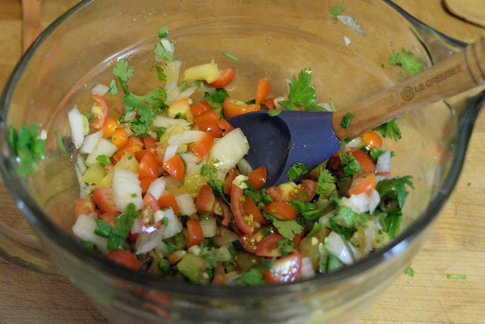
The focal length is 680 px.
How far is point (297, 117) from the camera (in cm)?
38.8
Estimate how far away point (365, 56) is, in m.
0.408
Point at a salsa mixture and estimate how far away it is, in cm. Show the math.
Pixel: (212, 190)
Endpoints: (57, 135), (400, 220)
Size in the image = sqrt((400 - 57)^2 + (220 - 135)^2) = 353 px
Physical size: about 19.7 cm
Distance from the camera = focal length * physical size / size in the image = 680 * 19.7 / 353 = 37.9 cm
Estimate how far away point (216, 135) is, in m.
0.415
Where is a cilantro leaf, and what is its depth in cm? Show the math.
Pixel: (27, 148)
Endpoints: (24, 124), (31, 174)
Size in the image = sqrt((31 - 24)^2 + (174 - 124)^2) = 50 px
Physical size: about 2.5 cm
Distance from the camera = focal length * physical size / size in the image = 680 * 2.5 / 50 = 34.0 cm
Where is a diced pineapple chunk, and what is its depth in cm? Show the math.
Pixel: (202, 73)
Endpoints: (183, 74), (218, 70)
Size in the image = sqrt((218 - 183)^2 + (74 - 70)^2) = 35 px
Physical size: about 2.2 cm
Distance from the camera = focal length * physical size / size in the image = 680 * 2.2 / 35 = 42.7 cm
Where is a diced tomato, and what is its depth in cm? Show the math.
Pixel: (240, 212)
Endpoints: (233, 186), (248, 234)
Size in the image = sqrt((248 - 233)^2 + (234 - 186)^2) = 50 px
Physical size: about 2.8 cm
Distance from the camera = focal length * physical size / size in the image = 680 * 2.8 / 50 = 38.1 cm
